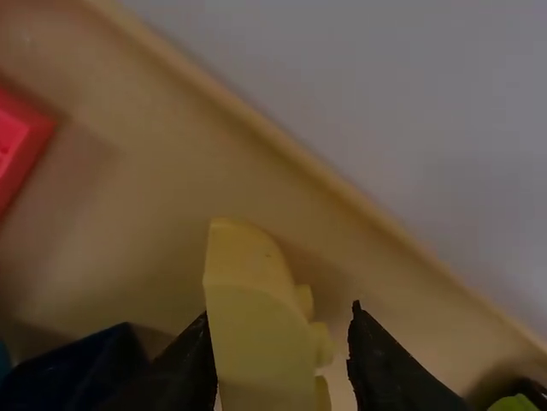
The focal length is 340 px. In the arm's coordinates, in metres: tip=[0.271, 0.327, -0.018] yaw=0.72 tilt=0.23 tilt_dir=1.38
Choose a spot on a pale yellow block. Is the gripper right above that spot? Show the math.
Pale yellow block: at (257, 329)
Where the gripper would land: (282, 330)
Offset right in the picture ≈ -0.009 m
Offset up in the picture ≈ 0.017 m
Picture right, in the arm's axes = (cos(yaw), sin(yaw)) = (cos(0.72), sin(0.72)) = (0.752, 0.659)
Picture up, in the arm's axes = (-sin(yaw), cos(yaw)) = (-0.659, 0.752)
Move = offset right × picture right + offset up × picture up = -0.009 × (0.752, 0.659) + 0.017 × (-0.659, 0.752) = (-0.018, 0.007) m
Target = tip + move = (0.271, 0.327) + (-0.018, 0.007) = (0.253, 0.334) m
Length of the move = √((-0.018)² + 0.007²) = 0.019 m
Lined up (within 0.02 m)? 0.019 < 0.02, so yes
